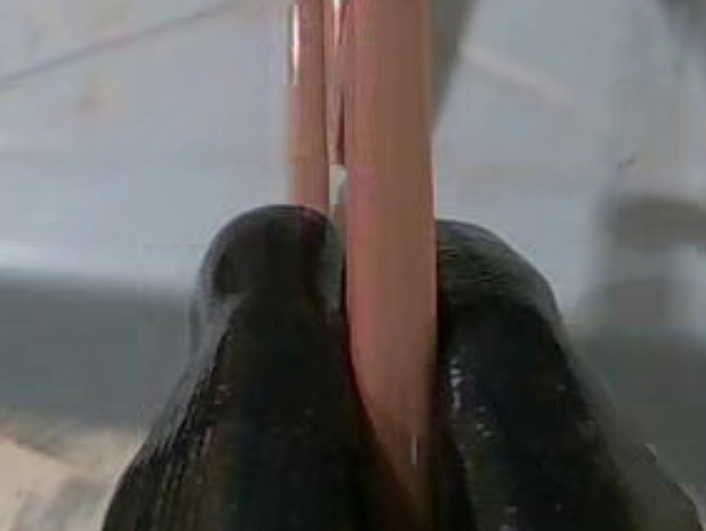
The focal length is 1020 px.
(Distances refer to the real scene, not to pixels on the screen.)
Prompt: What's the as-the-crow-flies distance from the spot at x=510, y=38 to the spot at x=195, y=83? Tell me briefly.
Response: About 6.5 centimeters apart.

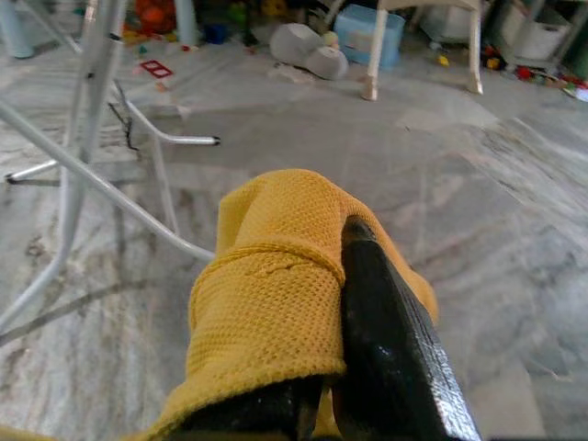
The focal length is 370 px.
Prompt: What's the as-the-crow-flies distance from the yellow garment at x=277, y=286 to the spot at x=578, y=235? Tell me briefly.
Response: About 149.1 centimeters apart.

